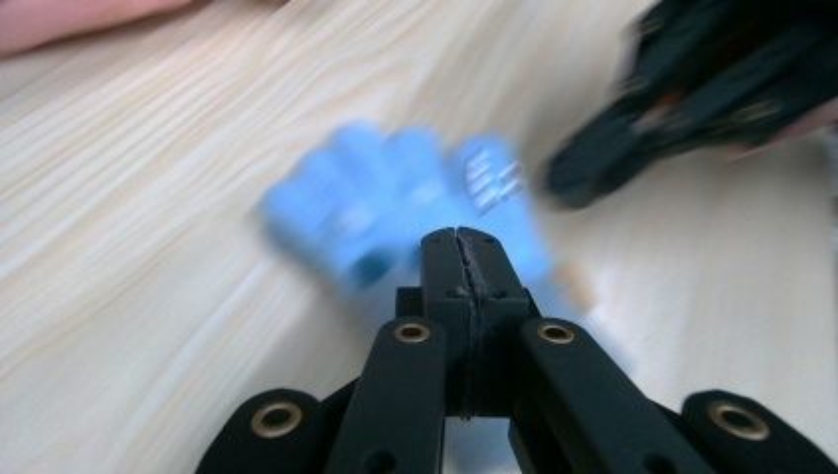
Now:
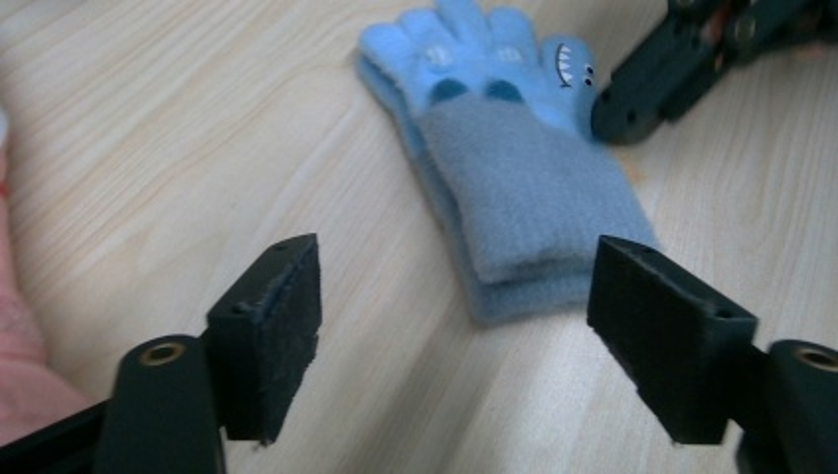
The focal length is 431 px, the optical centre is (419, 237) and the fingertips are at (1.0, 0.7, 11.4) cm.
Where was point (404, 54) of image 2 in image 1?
[314, 223]
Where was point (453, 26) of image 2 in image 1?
[360, 169]
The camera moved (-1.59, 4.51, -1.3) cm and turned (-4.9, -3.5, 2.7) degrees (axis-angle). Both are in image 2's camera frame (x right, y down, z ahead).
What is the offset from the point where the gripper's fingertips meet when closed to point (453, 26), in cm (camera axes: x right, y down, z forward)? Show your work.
In image 1: (360, 169)
Lens distortion: small
Without the rotation = (360, 169) rotated by (4.9, 3.5, -2.7) degrees = (382, 133)
Disparity in y = 133 - 26 = 107 px
Pixels from centre = 133 - 237 = -104 px
Depth = (focal length * move down - pixels from centre * move ahead) / disparity = (431 * 4.51 - (-104) * (-1.3)) / 107 = (1943.81 - 135.2) / 107 = 1808.61 / 107 = 16.9 cm
Right of the camera = (x - centre x) * depth / focal length = (453 - 419) * 16.9 / 431 = 1.3 cm
Down from the camera = (y - centre y) * depth / focal length = (26 - 237) * 16.9 / 431 = -8.3 cm
From the fingertips = (right, down, depth) - fingertips = (1.3, -8.3, 16.9) - (1.0, 0.7, 11.4) = (0.3, -9.0, 5.5) cm
Between the fingers? no
